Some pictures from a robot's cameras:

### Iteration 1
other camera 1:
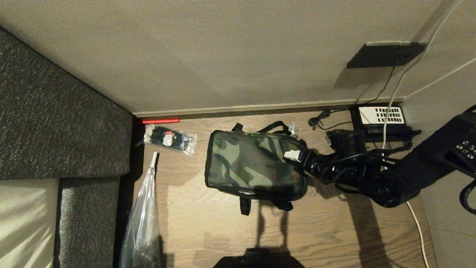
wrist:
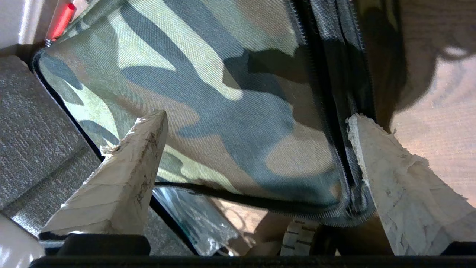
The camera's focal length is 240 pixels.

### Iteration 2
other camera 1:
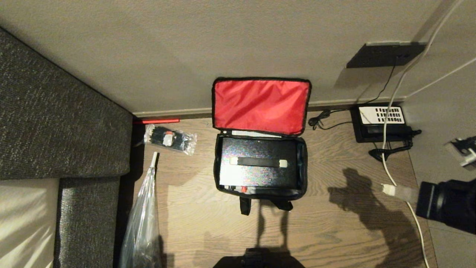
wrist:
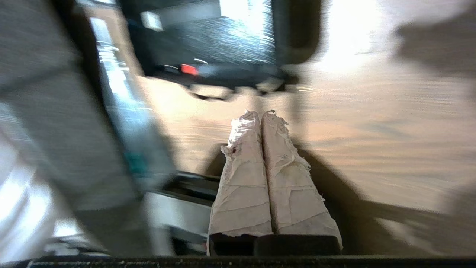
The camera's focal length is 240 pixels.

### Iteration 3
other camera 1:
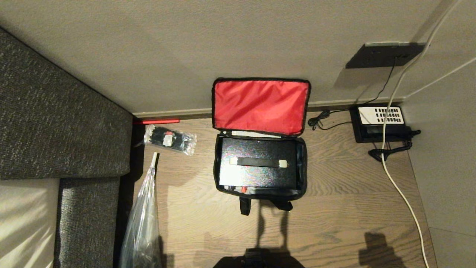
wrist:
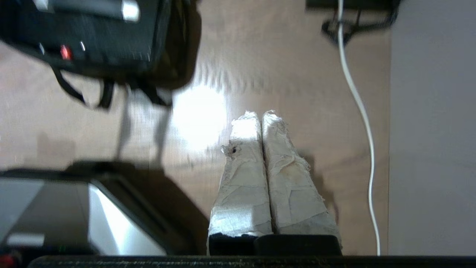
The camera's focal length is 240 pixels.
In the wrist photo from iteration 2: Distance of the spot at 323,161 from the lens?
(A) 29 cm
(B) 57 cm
(B) 57 cm
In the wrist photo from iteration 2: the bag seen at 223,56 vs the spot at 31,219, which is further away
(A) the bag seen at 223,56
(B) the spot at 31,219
(B) the spot at 31,219
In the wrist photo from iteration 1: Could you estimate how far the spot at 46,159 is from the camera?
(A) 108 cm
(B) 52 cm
(B) 52 cm
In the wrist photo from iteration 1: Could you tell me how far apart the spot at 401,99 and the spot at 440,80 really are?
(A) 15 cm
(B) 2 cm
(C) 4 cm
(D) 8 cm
(C) 4 cm
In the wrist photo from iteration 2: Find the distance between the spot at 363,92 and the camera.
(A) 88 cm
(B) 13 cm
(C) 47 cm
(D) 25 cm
(C) 47 cm
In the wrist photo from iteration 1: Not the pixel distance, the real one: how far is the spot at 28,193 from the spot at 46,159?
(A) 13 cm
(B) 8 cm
(B) 8 cm
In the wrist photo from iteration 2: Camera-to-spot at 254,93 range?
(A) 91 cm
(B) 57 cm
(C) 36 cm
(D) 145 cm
(B) 57 cm
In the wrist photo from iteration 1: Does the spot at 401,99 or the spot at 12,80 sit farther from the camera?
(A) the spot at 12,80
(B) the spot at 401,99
(A) the spot at 12,80
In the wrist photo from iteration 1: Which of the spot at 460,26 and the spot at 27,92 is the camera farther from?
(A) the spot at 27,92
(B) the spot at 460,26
(A) the spot at 27,92
